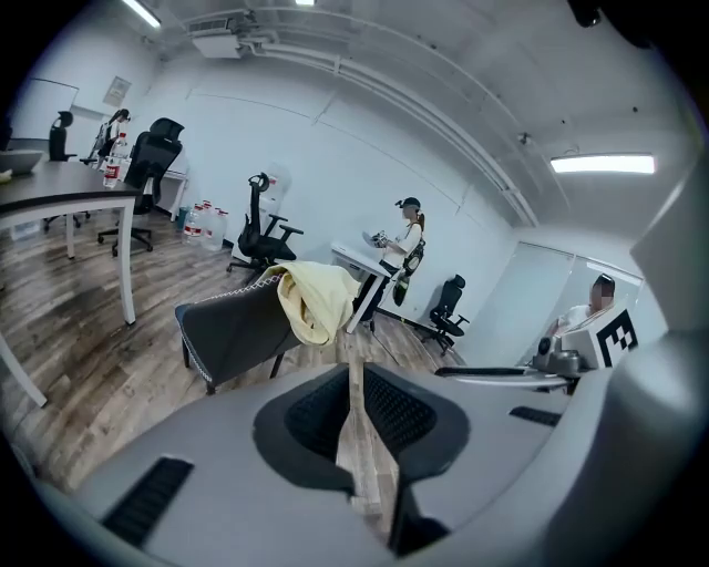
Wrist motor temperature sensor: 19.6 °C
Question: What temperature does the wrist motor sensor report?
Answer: The wrist motor sensor reports 19.6 °C.

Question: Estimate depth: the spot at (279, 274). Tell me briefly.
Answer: Looks like 0.26 m.

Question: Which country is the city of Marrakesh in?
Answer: Morocco

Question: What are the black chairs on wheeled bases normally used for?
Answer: Sitting on at a desk

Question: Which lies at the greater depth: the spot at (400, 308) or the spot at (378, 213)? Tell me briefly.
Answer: The spot at (400, 308) is further.

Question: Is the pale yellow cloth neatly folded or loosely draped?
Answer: The yellow cloth is loosely draped over the chair.

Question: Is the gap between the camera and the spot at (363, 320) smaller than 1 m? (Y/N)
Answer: N.

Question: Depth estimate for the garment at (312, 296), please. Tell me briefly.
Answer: It's roughly 0.25 m from the lens.

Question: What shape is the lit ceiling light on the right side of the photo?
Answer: A long, thin rectangle

